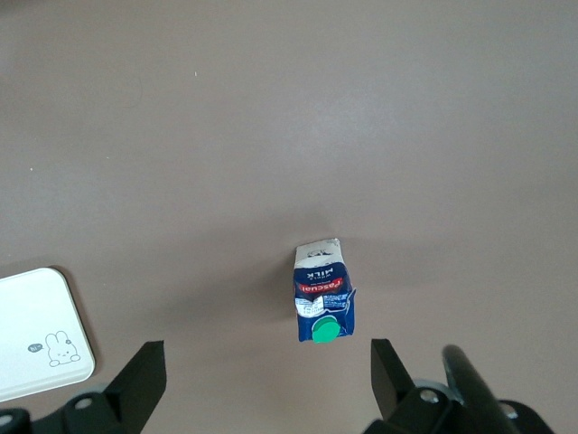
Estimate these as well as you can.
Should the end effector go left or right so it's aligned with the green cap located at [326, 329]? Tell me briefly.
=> Hmm, right.
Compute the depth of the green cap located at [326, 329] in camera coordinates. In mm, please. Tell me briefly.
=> The depth is 412 millimeters.
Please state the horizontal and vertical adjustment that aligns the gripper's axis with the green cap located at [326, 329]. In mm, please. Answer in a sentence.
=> The gripper should go 55 millimeters to the right and 100 millimeters down.
